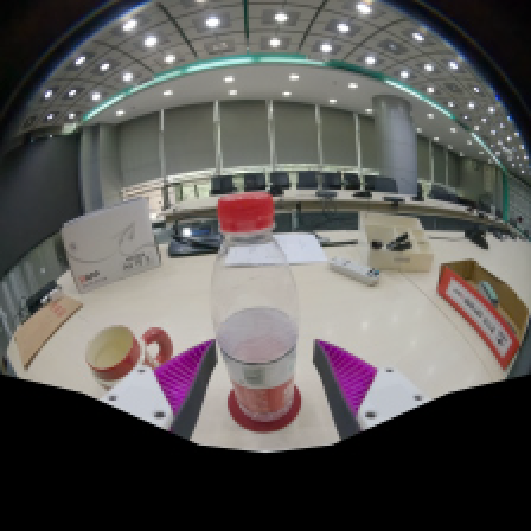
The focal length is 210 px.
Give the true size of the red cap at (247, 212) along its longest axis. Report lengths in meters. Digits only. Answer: 0.029
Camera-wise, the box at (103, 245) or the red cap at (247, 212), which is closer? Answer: red cap
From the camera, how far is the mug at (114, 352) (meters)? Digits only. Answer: 0.165
